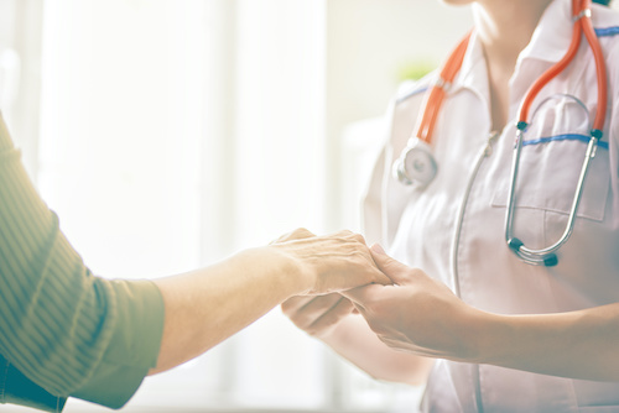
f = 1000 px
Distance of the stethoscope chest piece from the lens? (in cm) Its depth is about 109 cm.
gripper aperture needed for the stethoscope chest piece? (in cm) Just about 4 cm.
